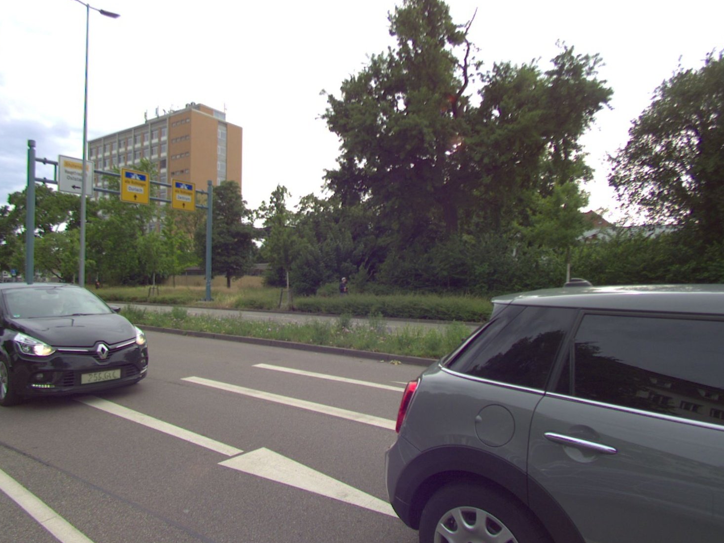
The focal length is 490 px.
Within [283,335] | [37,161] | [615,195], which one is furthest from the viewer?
[615,195]

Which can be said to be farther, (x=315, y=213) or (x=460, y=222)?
(x=315, y=213)

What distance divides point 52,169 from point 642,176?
27421mm

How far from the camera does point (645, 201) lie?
2223cm

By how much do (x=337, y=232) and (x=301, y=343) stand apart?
3073cm

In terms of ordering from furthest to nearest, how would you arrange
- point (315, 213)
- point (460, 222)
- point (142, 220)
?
point (142, 220), point (315, 213), point (460, 222)

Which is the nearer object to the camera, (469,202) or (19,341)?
(19,341)

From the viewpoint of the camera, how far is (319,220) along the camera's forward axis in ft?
132

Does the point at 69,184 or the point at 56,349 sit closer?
the point at 56,349

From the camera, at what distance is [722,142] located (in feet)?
71.4

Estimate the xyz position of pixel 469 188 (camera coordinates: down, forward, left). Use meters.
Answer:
(-4.60, 28.95, -6.07)

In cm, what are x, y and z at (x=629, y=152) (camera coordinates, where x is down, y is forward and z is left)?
(-523, 2350, -1199)

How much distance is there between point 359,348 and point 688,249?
732 inches

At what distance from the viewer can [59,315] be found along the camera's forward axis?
283 inches

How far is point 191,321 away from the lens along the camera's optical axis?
13.9 metres

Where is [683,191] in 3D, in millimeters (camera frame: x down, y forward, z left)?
(-3278, 22177, -13477)

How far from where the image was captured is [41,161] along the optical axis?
72.3 feet

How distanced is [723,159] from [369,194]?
54.0 ft

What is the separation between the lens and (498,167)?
88.1ft

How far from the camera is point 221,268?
46141mm

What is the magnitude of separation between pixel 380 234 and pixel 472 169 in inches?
704

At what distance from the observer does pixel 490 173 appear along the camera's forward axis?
3070 centimetres

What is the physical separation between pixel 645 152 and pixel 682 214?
2.95 m
